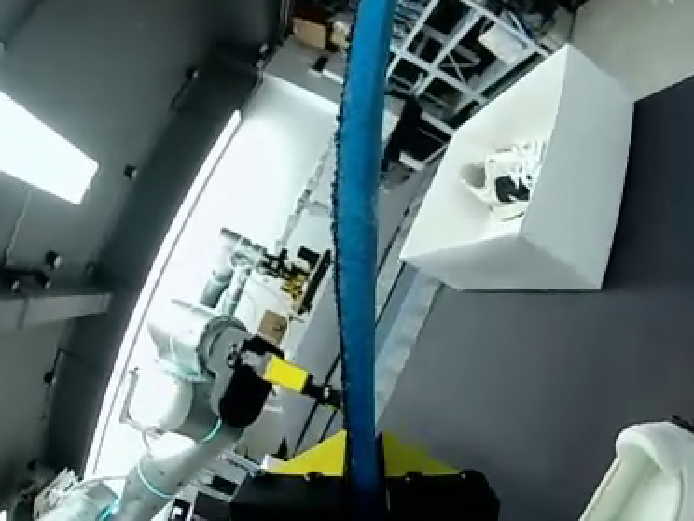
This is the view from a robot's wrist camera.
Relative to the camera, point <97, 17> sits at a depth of 223.5 cm.
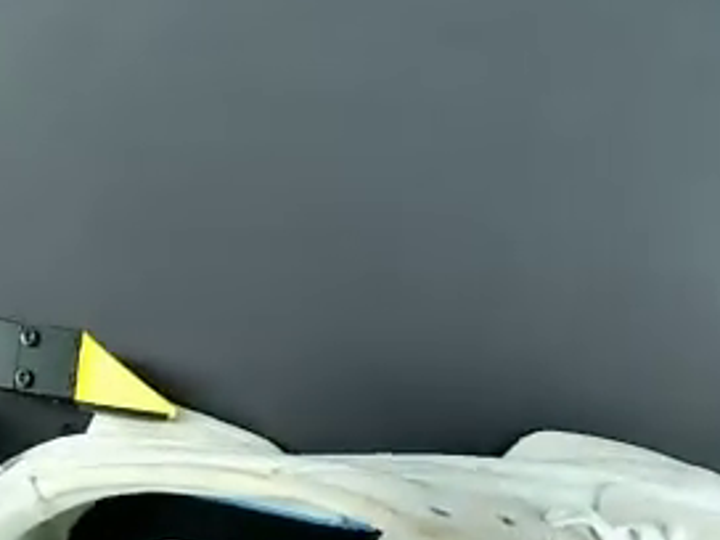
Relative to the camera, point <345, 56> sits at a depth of 24.0 cm.
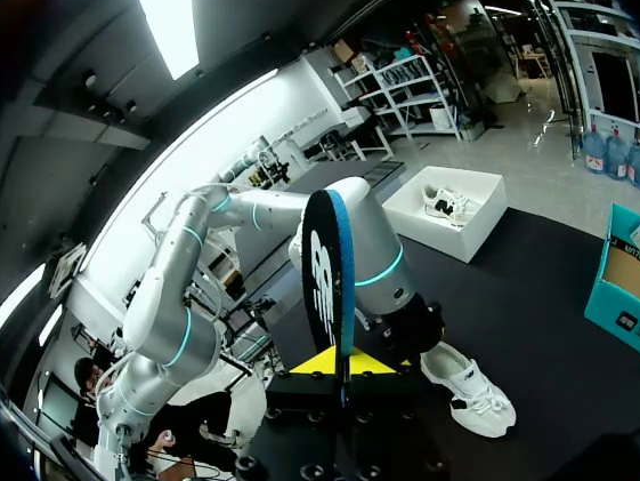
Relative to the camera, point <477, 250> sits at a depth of 64.6 cm.
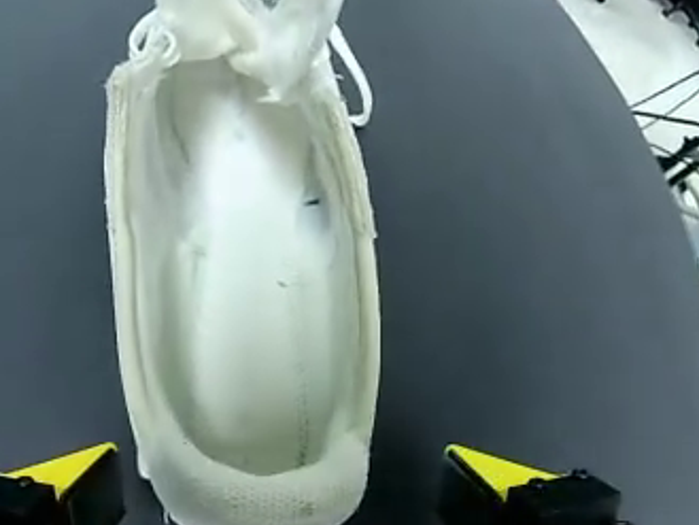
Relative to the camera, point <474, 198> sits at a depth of 25.8 cm.
